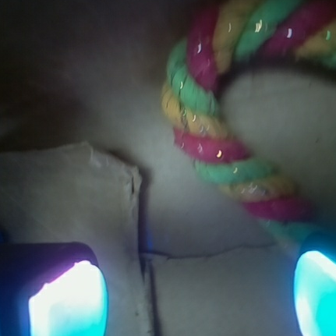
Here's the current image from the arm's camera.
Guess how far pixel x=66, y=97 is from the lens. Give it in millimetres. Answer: About 108 mm from the camera.
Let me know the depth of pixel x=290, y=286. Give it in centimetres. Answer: That's 10.1 cm.
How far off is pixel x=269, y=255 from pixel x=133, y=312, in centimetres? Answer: That's roughly 6.6 cm.
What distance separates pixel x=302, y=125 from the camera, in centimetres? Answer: Close to 9.5 cm.
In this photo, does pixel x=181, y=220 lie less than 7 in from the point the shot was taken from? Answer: Yep.
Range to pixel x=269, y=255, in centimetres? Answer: That's 10.3 cm.
